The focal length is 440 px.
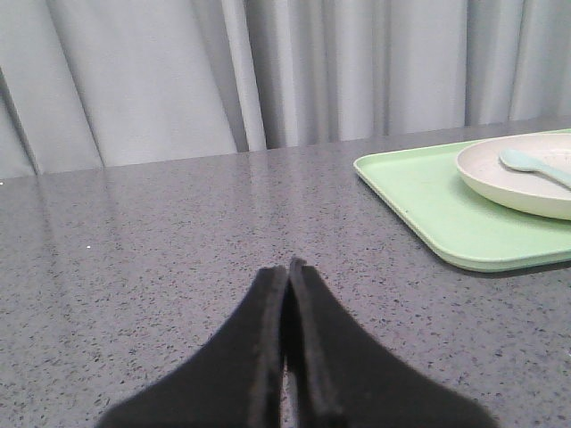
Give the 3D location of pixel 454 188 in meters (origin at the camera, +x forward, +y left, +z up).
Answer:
(0.429, -0.164, 0.005)

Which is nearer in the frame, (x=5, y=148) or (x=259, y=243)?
(x=259, y=243)

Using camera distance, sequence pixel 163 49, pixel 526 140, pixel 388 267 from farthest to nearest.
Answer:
pixel 163 49
pixel 526 140
pixel 388 267

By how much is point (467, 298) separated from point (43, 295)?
290mm

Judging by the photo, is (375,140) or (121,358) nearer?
(121,358)

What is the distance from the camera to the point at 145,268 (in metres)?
0.342

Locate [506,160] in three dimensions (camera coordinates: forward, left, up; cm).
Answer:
(45.4, -22.7, 3.4)

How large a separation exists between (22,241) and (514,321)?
1.359 feet

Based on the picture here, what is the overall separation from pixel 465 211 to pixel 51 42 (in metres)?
0.535

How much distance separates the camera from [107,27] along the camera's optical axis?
1.879 ft

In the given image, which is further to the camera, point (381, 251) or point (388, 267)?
point (381, 251)

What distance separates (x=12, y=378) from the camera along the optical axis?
24.0cm

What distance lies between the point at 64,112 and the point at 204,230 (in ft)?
1.103

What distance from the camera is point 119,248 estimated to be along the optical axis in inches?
15.00

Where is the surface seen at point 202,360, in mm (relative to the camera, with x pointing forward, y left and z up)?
(72, 14, -27)

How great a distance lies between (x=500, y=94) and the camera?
66.3 centimetres

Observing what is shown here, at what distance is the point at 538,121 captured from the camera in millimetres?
658

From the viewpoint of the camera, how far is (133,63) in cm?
59.2

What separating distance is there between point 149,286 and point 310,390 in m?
0.269

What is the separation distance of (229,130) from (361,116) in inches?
7.81

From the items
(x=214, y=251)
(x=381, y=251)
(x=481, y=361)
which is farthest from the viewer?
(x=214, y=251)

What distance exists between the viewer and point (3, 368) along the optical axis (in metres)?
0.248

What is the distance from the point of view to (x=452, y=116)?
67.0 centimetres
